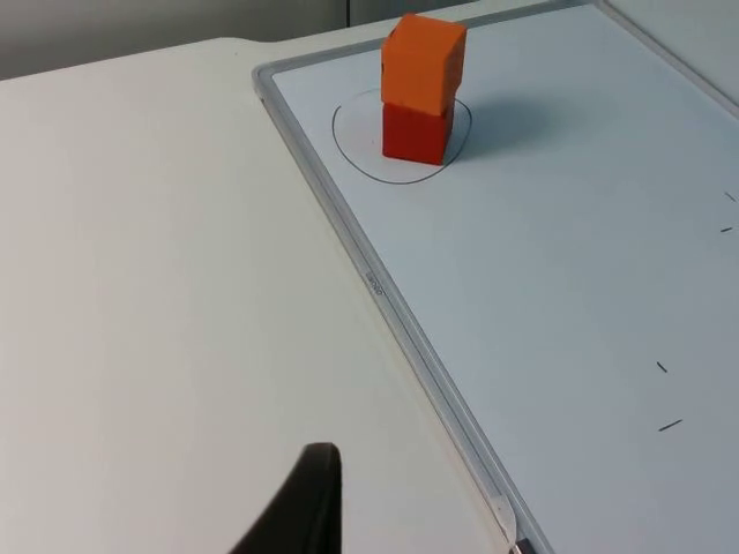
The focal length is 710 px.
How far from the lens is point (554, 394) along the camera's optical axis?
0.445 meters

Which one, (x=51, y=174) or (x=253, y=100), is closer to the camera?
(x=51, y=174)

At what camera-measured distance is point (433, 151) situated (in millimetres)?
575

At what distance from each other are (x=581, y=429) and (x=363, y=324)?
0.157 metres

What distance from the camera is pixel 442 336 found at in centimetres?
47.5

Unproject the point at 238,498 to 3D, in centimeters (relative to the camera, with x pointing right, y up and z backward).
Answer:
(-7.7, -11.8, -40.4)

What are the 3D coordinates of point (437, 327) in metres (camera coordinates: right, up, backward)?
(0.043, -0.025, -0.480)

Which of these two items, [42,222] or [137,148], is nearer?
[42,222]

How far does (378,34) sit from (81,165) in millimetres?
325

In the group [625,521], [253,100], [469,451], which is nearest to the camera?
[625,521]

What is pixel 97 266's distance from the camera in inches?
20.50

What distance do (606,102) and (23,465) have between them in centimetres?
54.9

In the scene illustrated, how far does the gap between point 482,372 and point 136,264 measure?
10.32 inches

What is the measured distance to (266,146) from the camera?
615mm

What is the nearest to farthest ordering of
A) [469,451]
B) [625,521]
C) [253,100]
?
[625,521] → [469,451] → [253,100]

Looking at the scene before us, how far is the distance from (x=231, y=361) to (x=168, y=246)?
0.401 feet

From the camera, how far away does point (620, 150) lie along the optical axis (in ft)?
1.976

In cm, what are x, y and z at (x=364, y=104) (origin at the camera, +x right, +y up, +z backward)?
(-0.9, 16.9, -64.5)

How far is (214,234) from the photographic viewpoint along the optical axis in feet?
1.782

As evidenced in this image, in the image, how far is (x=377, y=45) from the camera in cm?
71.2

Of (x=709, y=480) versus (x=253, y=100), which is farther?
(x=253, y=100)

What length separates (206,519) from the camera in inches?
15.58

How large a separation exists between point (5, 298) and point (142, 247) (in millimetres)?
98
